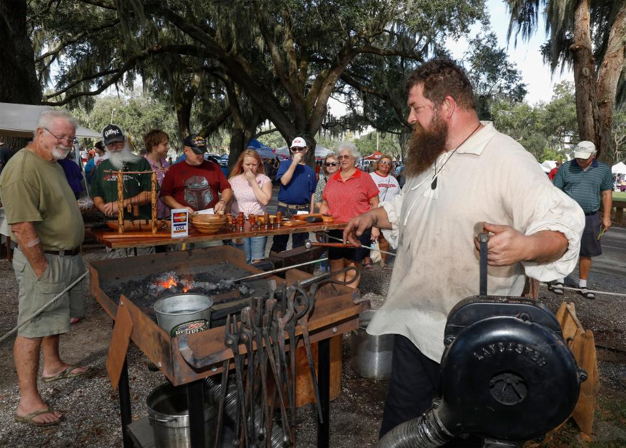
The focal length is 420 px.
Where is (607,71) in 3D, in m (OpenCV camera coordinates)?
(6.85, -3.56, 9.74)

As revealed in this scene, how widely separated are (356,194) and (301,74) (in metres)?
9.87

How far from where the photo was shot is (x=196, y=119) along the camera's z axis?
21.8 metres

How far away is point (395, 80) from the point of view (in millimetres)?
16562

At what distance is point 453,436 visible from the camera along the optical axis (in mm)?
1310

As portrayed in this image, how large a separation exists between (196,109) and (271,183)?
55.5ft

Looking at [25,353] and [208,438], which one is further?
[25,353]

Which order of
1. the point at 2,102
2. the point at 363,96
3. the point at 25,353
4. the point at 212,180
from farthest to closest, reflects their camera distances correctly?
the point at 363,96 → the point at 2,102 → the point at 212,180 → the point at 25,353

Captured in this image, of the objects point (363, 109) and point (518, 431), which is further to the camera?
point (363, 109)

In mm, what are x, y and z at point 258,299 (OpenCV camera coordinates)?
(-231, 320, 1767)

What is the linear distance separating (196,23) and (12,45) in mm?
4883

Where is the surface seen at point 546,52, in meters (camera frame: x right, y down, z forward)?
(7.66, -5.63, 13.72)

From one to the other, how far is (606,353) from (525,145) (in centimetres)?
4449

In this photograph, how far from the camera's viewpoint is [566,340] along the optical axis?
2.74 metres

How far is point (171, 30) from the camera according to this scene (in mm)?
13578

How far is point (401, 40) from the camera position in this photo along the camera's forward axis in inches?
544

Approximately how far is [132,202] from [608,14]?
13.8 meters

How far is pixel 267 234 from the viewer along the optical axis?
173 inches

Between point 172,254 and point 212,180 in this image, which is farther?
point 212,180

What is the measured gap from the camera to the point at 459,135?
70.5 inches

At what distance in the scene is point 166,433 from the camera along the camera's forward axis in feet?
6.89

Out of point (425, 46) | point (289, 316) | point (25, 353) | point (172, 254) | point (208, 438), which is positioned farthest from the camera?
point (425, 46)

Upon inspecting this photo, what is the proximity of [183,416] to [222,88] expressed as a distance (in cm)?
1823
